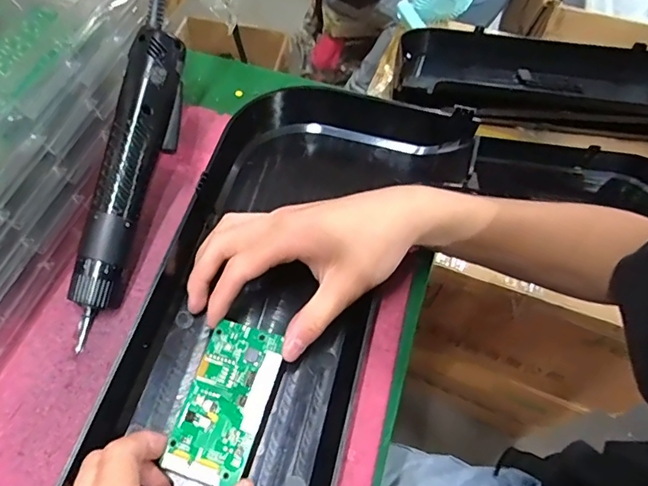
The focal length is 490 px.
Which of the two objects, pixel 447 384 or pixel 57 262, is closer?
pixel 57 262

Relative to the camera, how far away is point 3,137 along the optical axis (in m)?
0.287

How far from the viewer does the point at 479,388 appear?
93.2cm

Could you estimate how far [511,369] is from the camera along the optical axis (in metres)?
0.842

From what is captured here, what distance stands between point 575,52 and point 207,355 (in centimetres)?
78.0

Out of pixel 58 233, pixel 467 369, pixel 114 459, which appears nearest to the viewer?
pixel 114 459

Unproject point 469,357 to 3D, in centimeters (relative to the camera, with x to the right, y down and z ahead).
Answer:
(24.6, 19.7, 85.6)

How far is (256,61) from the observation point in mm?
1550

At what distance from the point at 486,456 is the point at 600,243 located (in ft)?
2.984

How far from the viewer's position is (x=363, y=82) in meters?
1.384

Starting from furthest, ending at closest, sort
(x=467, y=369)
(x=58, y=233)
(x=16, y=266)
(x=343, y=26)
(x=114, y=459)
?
(x=343, y=26)
(x=467, y=369)
(x=58, y=233)
(x=16, y=266)
(x=114, y=459)

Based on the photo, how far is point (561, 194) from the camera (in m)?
0.799

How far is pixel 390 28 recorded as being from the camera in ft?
3.924

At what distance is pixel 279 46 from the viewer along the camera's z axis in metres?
1.517

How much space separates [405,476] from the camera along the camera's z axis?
466mm

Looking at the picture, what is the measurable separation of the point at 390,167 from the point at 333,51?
1.193 m

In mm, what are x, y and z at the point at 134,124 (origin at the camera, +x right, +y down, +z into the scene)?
(-128, -80, 321)

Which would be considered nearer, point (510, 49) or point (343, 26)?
point (510, 49)

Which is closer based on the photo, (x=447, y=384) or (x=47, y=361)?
(x=47, y=361)

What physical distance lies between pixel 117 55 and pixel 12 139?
100 mm

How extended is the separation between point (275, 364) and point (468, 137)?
0.778ft

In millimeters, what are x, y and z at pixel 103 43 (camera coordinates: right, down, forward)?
(-157, -142, 341)

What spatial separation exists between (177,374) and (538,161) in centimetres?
66.0
